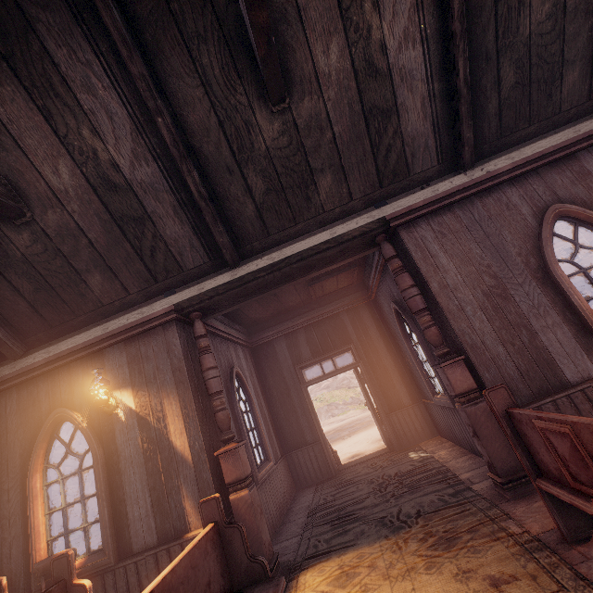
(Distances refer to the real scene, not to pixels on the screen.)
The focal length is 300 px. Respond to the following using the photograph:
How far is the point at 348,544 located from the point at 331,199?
4841 millimetres

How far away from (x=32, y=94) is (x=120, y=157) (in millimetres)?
1114

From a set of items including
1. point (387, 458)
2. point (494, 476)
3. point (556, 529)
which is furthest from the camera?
point (387, 458)

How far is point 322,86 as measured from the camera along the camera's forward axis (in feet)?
13.4

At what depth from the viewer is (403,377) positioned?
7.71m

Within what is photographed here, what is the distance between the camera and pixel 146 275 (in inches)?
192

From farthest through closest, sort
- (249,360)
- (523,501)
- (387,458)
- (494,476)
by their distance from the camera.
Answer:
(249,360)
(387,458)
(494,476)
(523,501)

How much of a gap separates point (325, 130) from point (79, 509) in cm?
3047

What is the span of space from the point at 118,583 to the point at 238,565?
2.28 meters

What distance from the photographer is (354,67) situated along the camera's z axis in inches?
159

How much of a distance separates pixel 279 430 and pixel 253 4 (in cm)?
809

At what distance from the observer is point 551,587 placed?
85.2 inches

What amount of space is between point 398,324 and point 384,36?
16.4 ft

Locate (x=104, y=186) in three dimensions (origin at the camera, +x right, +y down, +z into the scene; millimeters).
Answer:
(-2746, -1568, 4234)

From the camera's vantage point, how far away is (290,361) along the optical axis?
27.2 feet

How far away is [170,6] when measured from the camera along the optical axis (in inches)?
139

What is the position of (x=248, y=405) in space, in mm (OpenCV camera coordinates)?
(-1072, 2446, 6660)

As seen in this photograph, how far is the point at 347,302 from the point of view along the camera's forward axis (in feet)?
27.6

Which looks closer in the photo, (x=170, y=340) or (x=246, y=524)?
(x=246, y=524)

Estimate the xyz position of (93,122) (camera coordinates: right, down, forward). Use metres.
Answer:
(-2.67, -2.28, 3.90)

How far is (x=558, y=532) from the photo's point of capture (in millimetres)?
2701

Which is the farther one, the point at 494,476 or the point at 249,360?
the point at 249,360
